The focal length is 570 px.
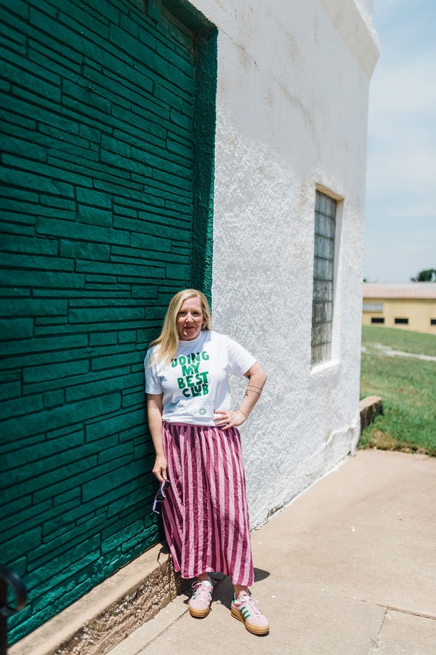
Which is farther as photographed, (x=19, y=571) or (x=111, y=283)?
(x=111, y=283)

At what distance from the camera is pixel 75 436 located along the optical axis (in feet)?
8.51

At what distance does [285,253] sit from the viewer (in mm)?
4660

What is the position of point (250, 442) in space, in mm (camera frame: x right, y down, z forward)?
(237, 841, 4145)

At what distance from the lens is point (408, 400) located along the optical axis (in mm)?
9961

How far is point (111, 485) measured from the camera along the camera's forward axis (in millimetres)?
2869

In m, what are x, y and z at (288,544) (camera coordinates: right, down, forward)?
(0.51, 1.57, 4.09)

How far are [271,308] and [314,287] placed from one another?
145cm

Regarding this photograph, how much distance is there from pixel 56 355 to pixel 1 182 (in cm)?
75

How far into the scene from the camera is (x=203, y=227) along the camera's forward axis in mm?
3508

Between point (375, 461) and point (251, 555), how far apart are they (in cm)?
376

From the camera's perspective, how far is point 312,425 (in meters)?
5.46

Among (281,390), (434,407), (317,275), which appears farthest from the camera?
(434,407)

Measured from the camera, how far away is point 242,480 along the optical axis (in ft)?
10.3

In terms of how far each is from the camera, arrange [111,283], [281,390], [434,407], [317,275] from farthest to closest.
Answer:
[434,407] → [317,275] → [281,390] → [111,283]

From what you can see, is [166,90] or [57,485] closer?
[57,485]

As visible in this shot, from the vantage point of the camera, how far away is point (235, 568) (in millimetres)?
3066

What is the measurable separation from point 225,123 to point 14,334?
2.10 m

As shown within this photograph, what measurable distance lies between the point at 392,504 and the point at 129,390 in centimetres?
309

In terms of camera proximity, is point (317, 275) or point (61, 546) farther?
point (317, 275)

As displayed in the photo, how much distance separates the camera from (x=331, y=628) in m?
3.00

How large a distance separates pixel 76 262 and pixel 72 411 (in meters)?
0.68

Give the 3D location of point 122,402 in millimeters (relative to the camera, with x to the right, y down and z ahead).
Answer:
(-498, 390, 2945)
